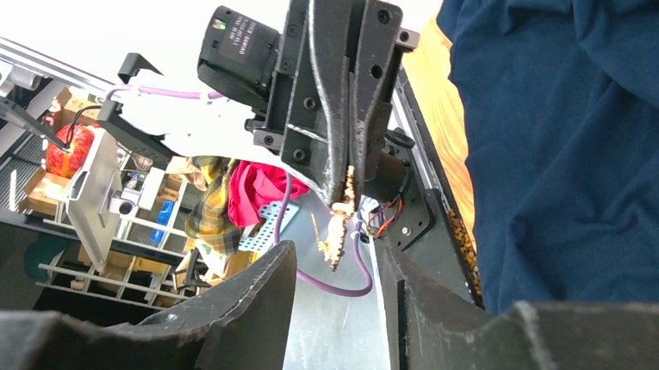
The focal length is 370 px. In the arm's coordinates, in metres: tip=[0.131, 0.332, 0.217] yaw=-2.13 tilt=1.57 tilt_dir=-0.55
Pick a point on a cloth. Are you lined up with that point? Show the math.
Cloth: at (586, 77)
Where the gripper would land if it went straight down: (597, 343)
Gap right in the picture ≈ 0.077 m (measured in the arm's xy plane; from this camera angle, the point appears left of the landing spot)
Gap up in the picture ≈ 0.198 m
Picture right, in the arm's axes = (cos(yaw), sin(yaw)) = (cos(-2.13), sin(-2.13)) = (-0.531, -0.848)
Picture up, in the arm's axes = (-sin(yaw), cos(yaw)) = (0.848, -0.531)
Move = gap right × picture right + gap up × picture up = 0.077 × (-0.531, -0.848) + 0.198 × (0.848, -0.531) = (0.127, -0.170) m
New position = tip + move = (0.131, 0.332) + (0.127, -0.170) = (0.258, 0.162) m
Length of the move = √(0.127² + (-0.170)²) = 0.212 m
Lined up (within 0.02 m)? 0.212 ≥ 0.02, so no
